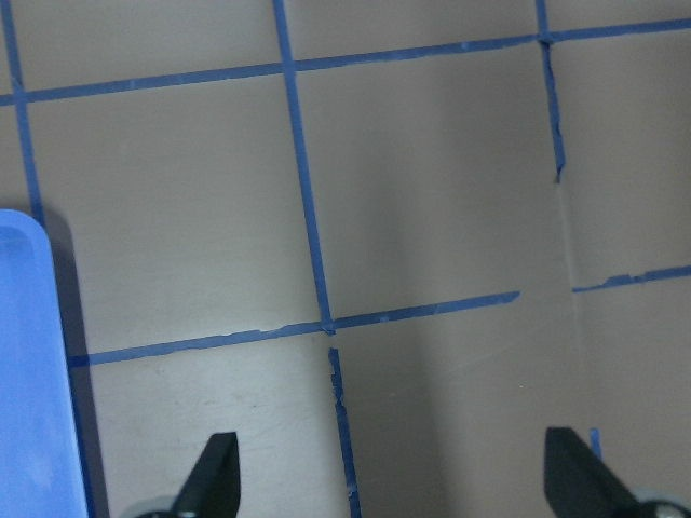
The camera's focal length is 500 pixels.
sideways and up-down end effector shift to the blue tray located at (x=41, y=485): 0.29 m to the left, 0.18 m down.
end effector approach distance the blue tray: 0.27 m.
